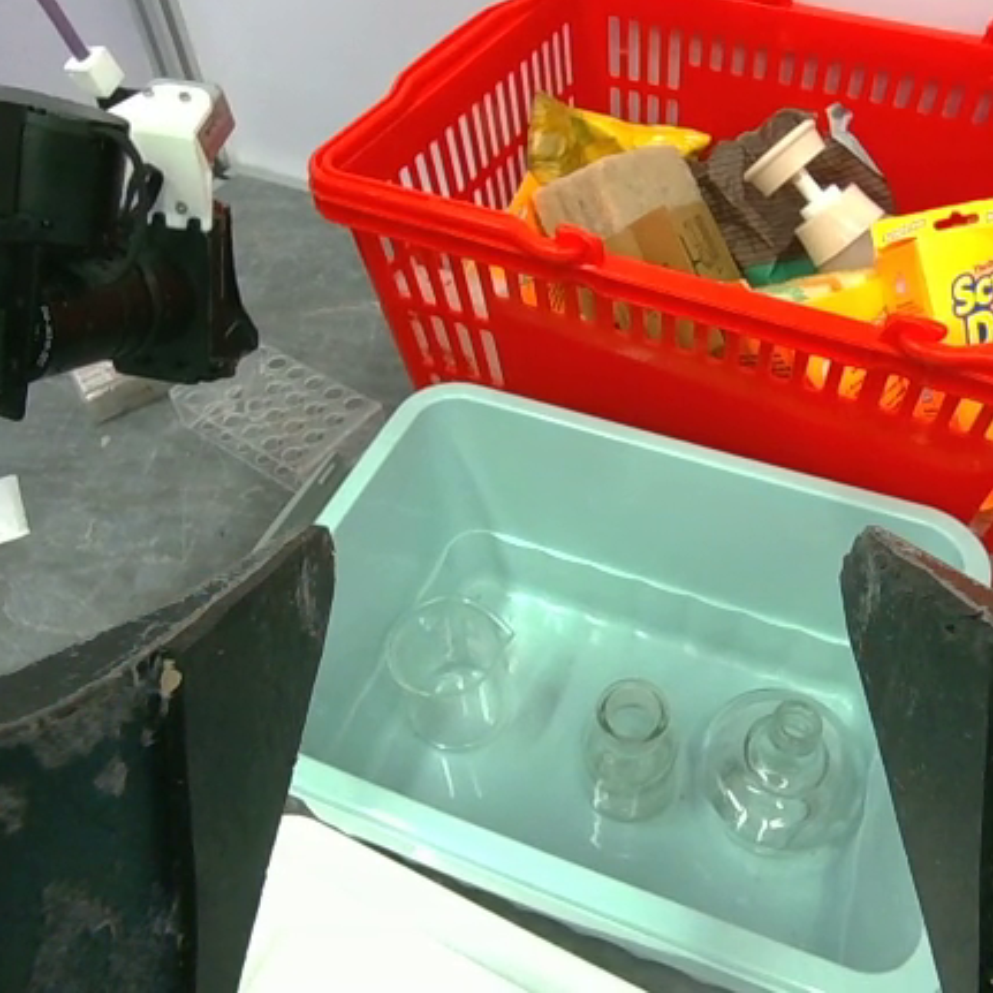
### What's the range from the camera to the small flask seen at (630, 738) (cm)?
40.6 cm

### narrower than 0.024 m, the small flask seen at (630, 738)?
nope

